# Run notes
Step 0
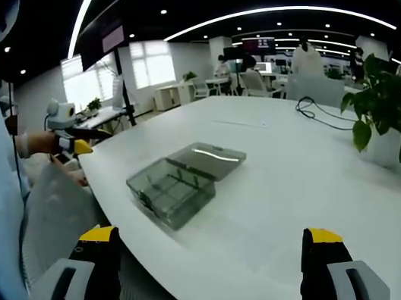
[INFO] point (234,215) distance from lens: 25.2 cm
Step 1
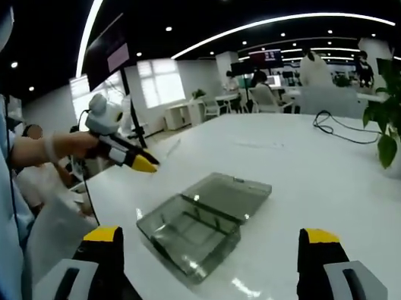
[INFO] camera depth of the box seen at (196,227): 28.8 cm
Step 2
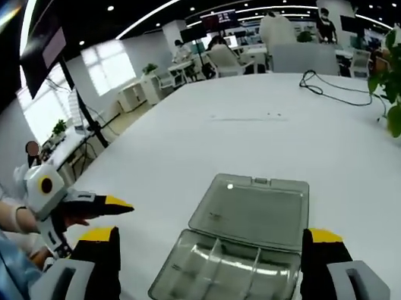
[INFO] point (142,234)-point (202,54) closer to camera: point (142,234)
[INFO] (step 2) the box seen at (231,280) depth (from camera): 15.9 cm
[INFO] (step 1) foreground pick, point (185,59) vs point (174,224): point (174,224)
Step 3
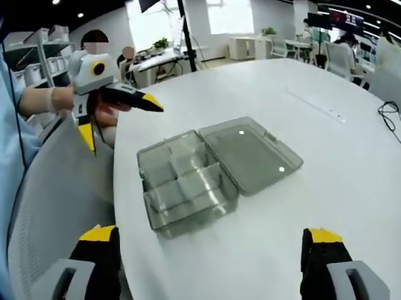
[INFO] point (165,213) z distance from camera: 22.6 cm
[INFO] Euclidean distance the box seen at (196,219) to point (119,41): 503.3 cm
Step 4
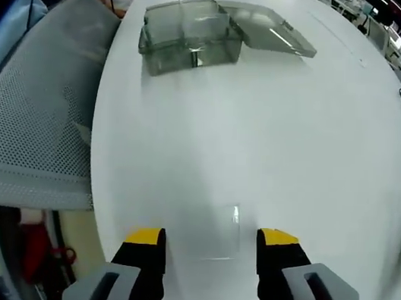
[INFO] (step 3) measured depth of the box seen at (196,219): 21.1 cm
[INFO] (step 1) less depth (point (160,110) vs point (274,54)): point (274,54)
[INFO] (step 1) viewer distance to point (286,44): 428.1 cm
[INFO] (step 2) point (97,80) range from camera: 367.8 cm
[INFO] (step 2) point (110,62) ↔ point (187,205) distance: 535.4 cm
